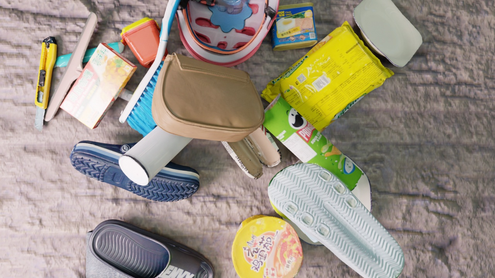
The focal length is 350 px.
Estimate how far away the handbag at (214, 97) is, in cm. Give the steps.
Opposite edges: (154, 88), (264, 116)
True size parallel to the image plane ≈ 20.9 cm
Size in the image = √((264 − 154)² + (116 − 88)²) = 114 px
Depth = focal length × true size / size in the image = 350 × 20.9 / 114 = 64.2 cm
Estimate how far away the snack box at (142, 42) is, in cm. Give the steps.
Opposite edges: (145, 17), (146, 67)
True size parallel to the image plane ≈ 10.4 cm
Size in the image = √((146 − 145)² + (67 − 17)²) = 50 px
Depth = focal length × true size / size in the image = 350 × 10.4 / 50 = 72.8 cm
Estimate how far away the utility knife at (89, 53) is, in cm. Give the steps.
Opposite edges: (54, 63), (124, 45)
True size parallel to the image plane ≈ 15.2 cm
Size in the image = √((124 − 54)² + (63 − 45)²) = 72 px
Depth = focal length × true size / size in the image = 350 × 15.2 / 72 = 73.9 cm
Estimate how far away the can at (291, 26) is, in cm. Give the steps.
Opposite edges: (294, 4), (294, 49)
True size parallel to the image plane ≈ 9.9 cm
Size in the image = 49 − 4 = 45 px
Depth = focal length × true size / size in the image = 350 × 9.9 / 45 = 77.0 cm
